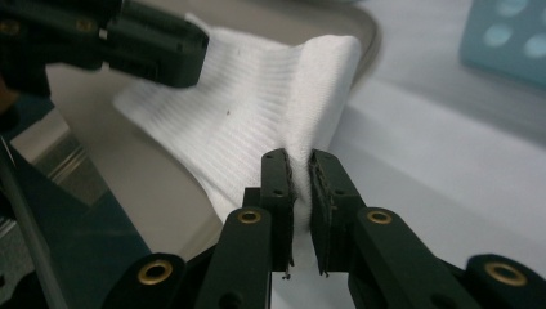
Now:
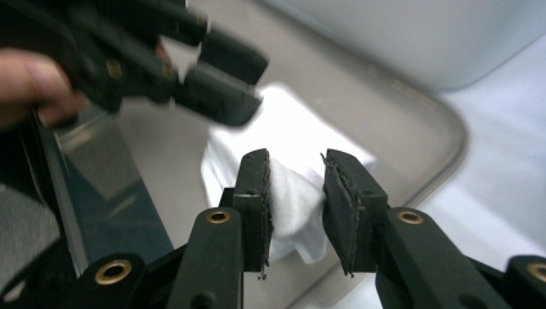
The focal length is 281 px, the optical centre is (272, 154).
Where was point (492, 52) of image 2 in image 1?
out of view
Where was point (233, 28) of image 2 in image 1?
[159, 0]
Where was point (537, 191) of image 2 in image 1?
[448, 63]
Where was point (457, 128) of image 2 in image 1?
[371, 27]
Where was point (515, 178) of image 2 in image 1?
[428, 57]
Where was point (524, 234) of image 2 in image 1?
[439, 104]
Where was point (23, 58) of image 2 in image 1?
out of view
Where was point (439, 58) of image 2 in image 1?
out of view
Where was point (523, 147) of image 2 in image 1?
[434, 29]
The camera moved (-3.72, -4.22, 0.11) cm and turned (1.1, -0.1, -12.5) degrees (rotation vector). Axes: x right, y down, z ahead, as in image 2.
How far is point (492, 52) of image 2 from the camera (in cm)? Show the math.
Match in image 1: out of view, so can't triangulate
Depth ≈ 16.0 cm
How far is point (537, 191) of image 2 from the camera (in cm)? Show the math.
Match in image 1: (448, 63)
Lens distortion: small
With the camera's turn undone = (448, 63) rotated by (-1.1, 0.1, 12.5) degrees = (463, 109)
Shift in y = 109 - 191 = -82 px
Pixels from centre = 109 - 154 = -45 px
Depth = (focal length · move down - pixels from centre · move ahead) / shift = (281 · (-4.22) - (-45) · 0.11) / (-82) = (-1185.82 - (-4.95)) / (-82) = -1180.87 / (-82) = 14.4 cm
